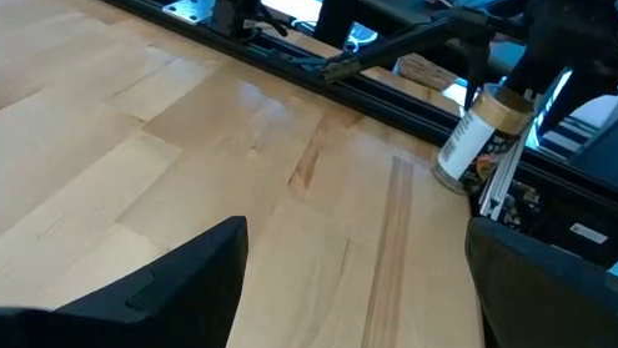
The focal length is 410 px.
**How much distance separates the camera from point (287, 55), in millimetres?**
about 527 millimetres

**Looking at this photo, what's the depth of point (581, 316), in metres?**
about 0.066 metres

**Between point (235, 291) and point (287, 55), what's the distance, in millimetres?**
about 468 millimetres

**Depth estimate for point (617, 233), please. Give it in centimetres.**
about 49.8 centimetres

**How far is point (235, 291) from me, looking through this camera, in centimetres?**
about 9.7 centimetres

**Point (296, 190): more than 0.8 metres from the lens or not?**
no

